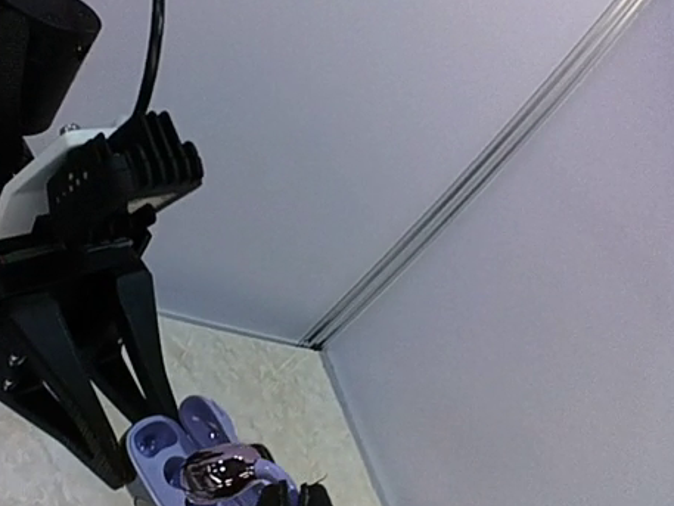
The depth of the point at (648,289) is 56 centimetres.
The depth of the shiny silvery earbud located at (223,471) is 9 centimetres.
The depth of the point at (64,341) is 16 centimetres.
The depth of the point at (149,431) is 17 centimetres.
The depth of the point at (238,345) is 76 centimetres.
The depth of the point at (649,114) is 61 centimetres.
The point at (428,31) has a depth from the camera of 59 centimetres.
